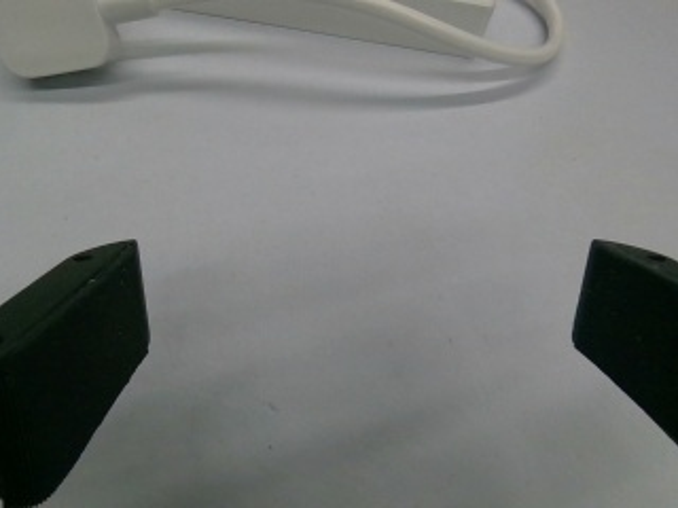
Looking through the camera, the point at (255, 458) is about 106 millimetres away.
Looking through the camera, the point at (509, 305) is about 137 millimetres away.
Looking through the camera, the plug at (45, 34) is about 145 millimetres away.
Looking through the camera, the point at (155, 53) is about 176 millimetres away.
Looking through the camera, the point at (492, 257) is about 146 millimetres away.
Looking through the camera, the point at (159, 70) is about 171 millimetres away.
